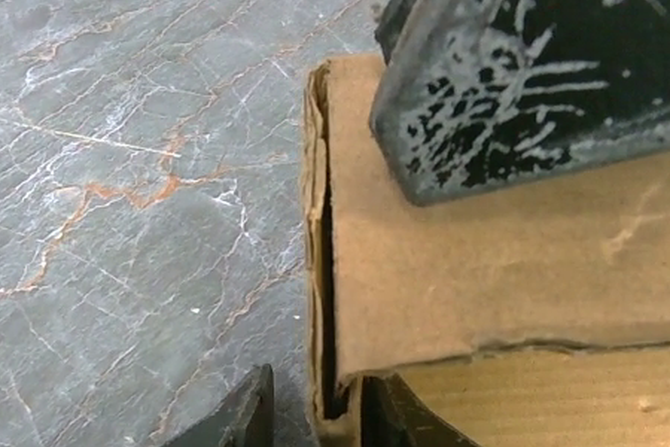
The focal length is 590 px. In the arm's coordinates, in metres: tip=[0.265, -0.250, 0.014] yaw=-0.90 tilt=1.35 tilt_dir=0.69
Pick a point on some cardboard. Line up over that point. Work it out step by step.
Cardboard: at (594, 322)
Where the gripper would land: (322, 387)
Offset right in the image ≈ 0.034 m
Offset up in the image ≈ -0.027 m (as if seen from straight overhead; perspective puts the point's pixel above the landing spot)
Image right, in the arm's axes = (cos(yaw), sin(yaw)) = (cos(-0.90), sin(-0.90)) = (0.622, -0.783)
Image up, in the arm's axes = (-sin(yaw), cos(yaw)) = (0.783, 0.622)
Move = offset right · image right + offset up · image up = 0.034 · (0.622, -0.783) + (-0.027) · (0.783, 0.622) = (0.000, -0.043) m
Target = tip + move = (0.265, -0.250) + (0.000, -0.043) = (0.265, -0.293) m
Distance to move = √(0.000² + (-0.043)²) = 0.043 m
Lined up before moving (within 0.02 m)? 0.043 ≥ 0.02, so no
